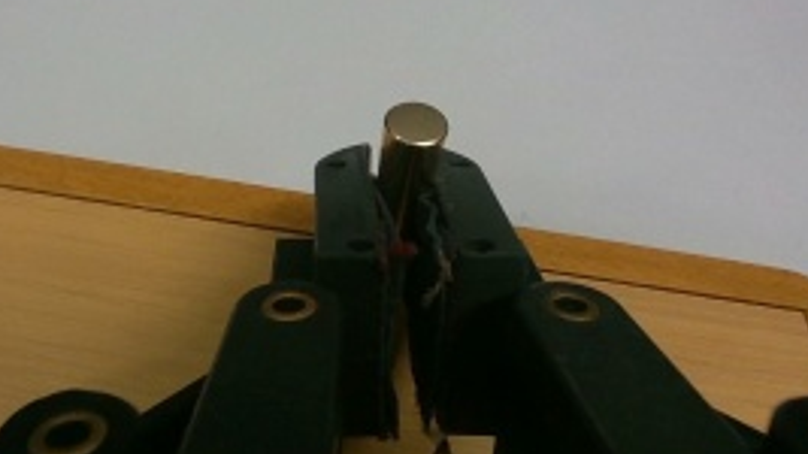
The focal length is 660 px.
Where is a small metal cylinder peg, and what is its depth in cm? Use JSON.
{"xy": [416, 128], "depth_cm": 8.6}
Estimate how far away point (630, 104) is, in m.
0.189
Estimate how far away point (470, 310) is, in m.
0.076
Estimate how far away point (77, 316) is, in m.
0.122
